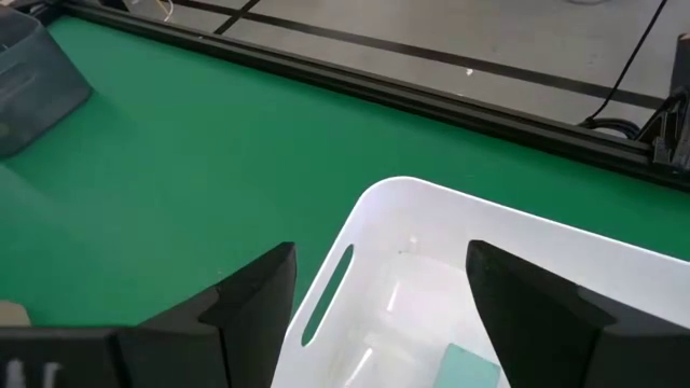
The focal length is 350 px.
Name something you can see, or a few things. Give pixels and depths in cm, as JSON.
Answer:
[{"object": "mint block", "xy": [470, 365], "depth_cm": 18.4}]

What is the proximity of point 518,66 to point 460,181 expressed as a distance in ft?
4.953

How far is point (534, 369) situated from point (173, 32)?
0.488 m

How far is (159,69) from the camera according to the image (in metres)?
0.404

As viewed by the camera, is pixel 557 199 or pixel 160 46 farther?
pixel 160 46

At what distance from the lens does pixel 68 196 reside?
315 millimetres

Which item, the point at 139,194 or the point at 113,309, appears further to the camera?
the point at 139,194

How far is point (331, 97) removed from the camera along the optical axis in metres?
0.337

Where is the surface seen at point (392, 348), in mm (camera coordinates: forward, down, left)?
(211, 94, -29)

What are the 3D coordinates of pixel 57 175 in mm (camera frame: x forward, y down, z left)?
(332, -19, 279)

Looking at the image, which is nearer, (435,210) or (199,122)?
(435,210)

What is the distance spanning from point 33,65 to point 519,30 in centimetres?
182.7

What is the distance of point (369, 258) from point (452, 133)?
143 millimetres

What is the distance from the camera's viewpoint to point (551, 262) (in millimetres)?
165

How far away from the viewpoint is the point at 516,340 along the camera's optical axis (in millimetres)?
79

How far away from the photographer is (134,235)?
28.2 centimetres

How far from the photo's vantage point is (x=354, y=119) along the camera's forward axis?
318 millimetres

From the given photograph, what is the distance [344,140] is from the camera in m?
0.305
